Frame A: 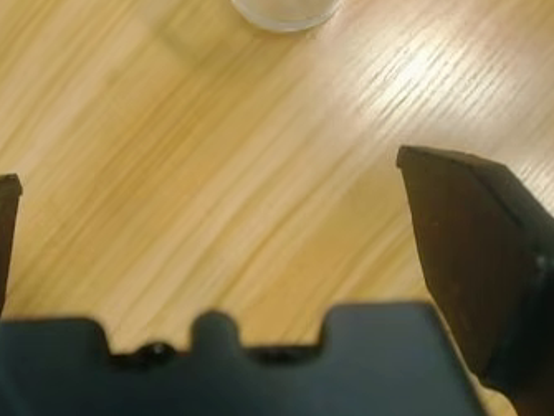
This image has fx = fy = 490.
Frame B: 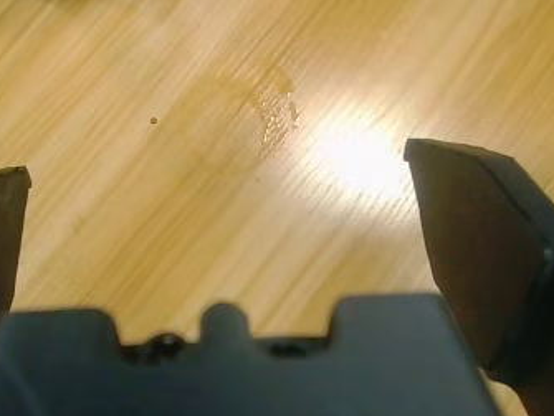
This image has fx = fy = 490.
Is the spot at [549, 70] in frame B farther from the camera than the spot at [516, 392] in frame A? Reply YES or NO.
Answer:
YES
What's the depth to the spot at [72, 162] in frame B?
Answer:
26.4 cm
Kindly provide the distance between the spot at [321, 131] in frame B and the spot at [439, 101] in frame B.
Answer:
7.4 cm
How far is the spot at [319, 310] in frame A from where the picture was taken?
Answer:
25.7 cm
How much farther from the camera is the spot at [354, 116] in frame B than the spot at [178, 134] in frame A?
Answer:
4.9 cm
